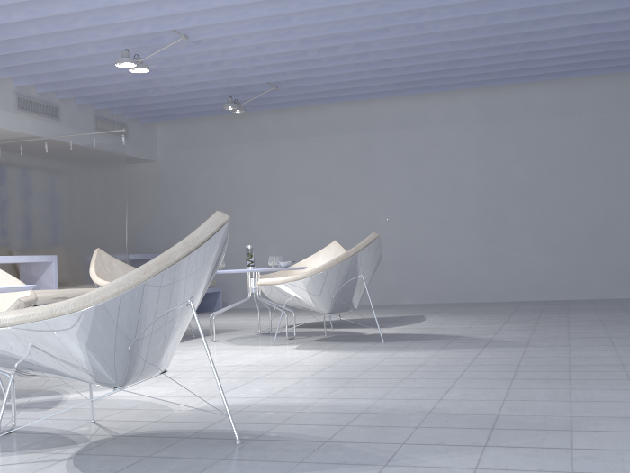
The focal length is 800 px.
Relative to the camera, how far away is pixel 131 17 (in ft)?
19.8

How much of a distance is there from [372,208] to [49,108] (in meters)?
3.91

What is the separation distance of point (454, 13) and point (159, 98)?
397 cm

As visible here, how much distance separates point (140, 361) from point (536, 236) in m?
7.46

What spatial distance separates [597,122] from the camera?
9094 millimetres

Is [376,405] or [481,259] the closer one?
[376,405]

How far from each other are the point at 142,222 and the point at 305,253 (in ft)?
7.75

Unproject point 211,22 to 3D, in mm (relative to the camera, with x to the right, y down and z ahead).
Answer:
(-807, -1654, 6226)

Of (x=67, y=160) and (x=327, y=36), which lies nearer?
(x=327, y=36)

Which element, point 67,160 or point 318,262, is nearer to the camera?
point 318,262

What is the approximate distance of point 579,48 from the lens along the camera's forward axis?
774 centimetres

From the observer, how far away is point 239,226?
1040 cm

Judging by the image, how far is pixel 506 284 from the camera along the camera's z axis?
937 cm

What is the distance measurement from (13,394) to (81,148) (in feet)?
18.2

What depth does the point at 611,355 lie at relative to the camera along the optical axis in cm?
430

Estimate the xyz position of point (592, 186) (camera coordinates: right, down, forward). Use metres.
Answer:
(3.16, -0.56, 9.10)

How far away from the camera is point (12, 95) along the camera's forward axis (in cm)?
798

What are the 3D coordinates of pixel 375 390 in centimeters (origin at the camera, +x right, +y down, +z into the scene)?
(27, 68, 349)

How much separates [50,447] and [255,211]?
7758 mm

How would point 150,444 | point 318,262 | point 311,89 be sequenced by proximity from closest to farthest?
point 150,444
point 318,262
point 311,89

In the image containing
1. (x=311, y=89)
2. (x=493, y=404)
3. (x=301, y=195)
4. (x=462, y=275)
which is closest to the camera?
(x=493, y=404)

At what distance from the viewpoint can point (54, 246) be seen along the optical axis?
325 inches

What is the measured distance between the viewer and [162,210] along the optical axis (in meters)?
10.7
